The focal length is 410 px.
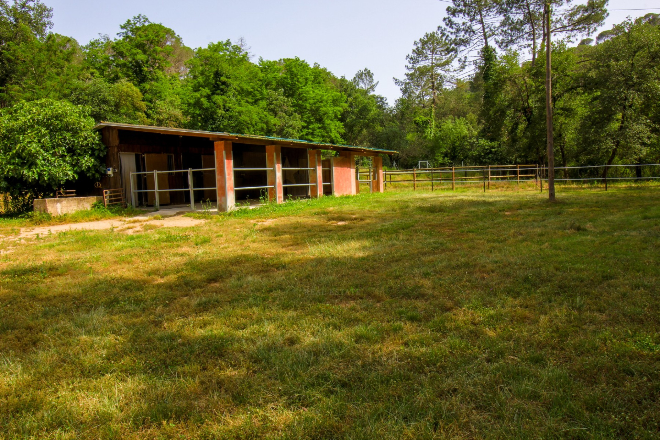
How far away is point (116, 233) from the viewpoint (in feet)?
30.2

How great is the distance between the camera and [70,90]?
26.4 metres

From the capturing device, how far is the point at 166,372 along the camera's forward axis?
9.17ft

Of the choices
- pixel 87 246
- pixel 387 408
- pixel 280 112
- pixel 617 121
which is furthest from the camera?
pixel 280 112

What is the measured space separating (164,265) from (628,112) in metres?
22.1

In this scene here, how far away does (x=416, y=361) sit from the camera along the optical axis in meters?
2.80

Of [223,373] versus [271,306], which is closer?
[223,373]

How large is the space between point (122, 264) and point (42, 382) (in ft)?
12.3

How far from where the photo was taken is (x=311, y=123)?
36125mm

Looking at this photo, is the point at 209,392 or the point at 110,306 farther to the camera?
the point at 110,306

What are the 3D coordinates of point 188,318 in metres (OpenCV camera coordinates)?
(-1.30, 0.91, 3.80)

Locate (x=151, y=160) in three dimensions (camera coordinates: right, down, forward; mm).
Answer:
(-6581, -2185, 15250)

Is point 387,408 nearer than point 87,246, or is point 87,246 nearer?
point 387,408

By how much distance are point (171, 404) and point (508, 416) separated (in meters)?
1.87

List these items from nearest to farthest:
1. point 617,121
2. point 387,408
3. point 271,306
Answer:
point 387,408 → point 271,306 → point 617,121

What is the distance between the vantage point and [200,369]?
283 centimetres

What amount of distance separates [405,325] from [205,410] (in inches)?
68.0

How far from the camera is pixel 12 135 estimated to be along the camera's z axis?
42.3ft

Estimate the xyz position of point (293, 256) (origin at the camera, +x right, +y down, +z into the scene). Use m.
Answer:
(-0.57, 0.57, 6.41)

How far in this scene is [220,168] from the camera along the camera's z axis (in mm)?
12578

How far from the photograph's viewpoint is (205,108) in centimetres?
2759

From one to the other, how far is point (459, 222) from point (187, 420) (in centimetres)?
808

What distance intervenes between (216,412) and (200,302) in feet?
6.84
